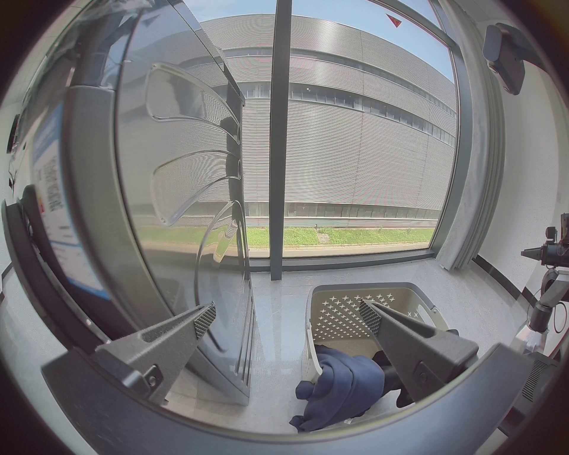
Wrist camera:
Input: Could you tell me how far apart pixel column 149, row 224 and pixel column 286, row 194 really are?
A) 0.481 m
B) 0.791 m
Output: B) 0.791 m
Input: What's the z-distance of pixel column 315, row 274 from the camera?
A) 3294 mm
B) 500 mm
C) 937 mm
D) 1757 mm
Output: C) 937 mm
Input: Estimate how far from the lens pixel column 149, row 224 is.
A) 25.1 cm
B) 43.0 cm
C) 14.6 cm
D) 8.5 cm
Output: D) 8.5 cm
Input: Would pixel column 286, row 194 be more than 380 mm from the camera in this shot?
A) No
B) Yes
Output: B) Yes
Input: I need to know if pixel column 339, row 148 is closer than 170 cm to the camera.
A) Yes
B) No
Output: A) Yes
